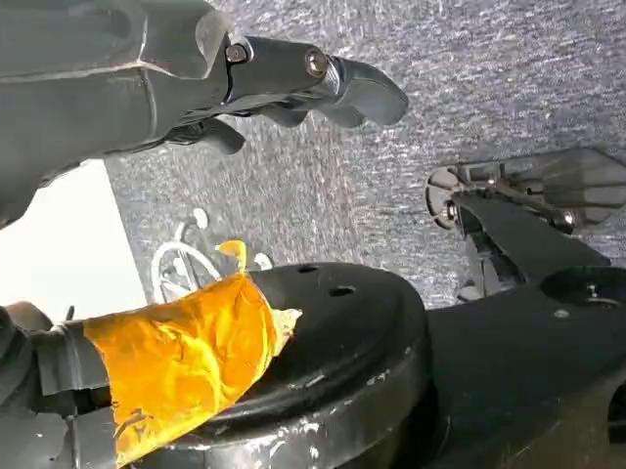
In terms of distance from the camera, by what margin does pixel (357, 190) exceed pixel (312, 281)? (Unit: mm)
608 millimeters
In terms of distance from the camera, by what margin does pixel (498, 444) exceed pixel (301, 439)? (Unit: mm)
29 millimeters
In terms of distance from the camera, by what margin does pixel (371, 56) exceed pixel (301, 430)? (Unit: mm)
570 millimeters
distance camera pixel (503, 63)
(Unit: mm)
559 millimeters
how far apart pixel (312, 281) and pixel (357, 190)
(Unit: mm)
622 millimeters
